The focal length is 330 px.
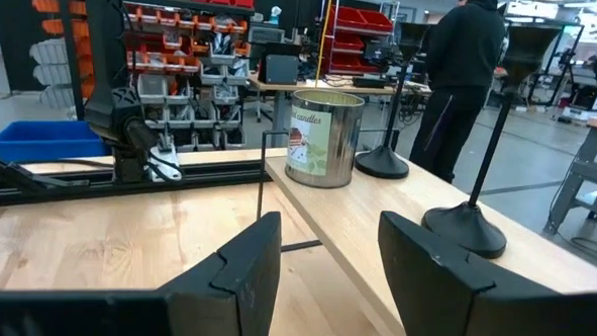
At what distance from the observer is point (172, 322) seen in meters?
0.035

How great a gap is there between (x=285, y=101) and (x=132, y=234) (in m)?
2.334

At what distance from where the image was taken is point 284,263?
0.453 m

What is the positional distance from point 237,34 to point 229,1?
0.207m

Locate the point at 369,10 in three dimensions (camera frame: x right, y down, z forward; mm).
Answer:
(1130, -2508, 5185)

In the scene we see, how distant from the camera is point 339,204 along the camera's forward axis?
0.318 m

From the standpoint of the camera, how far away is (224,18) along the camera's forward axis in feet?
7.054

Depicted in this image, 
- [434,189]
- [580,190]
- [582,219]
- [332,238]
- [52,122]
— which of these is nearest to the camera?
[332,238]

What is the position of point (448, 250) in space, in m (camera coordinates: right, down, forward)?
(0.034, 0.019, 0.075)

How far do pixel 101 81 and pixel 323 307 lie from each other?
460 mm

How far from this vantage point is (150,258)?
0.435m

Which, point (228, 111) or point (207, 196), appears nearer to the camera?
point (207, 196)

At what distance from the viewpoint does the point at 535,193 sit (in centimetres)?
288.6

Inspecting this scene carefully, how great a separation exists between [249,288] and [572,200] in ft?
9.307

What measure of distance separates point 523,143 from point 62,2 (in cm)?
514.9

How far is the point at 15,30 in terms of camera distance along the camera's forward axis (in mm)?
3513

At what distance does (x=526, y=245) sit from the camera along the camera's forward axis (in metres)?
0.283

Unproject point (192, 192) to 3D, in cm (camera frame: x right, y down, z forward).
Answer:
(-19.9, 4.6, 61.1)

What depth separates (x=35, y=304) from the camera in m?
0.034

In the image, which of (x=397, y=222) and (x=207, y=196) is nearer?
(x=397, y=222)

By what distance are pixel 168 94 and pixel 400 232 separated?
2.270m

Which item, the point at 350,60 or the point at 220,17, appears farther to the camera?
the point at 350,60

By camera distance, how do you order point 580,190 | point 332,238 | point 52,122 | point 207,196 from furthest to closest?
point 580,190 → point 52,122 → point 207,196 → point 332,238
